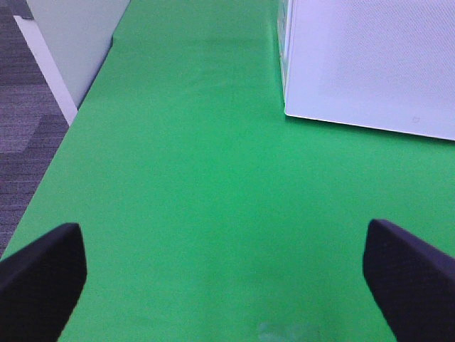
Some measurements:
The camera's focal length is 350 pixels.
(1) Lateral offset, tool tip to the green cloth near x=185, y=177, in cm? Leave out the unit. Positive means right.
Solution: -5.0
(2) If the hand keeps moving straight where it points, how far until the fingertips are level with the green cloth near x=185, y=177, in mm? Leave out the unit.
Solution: 332
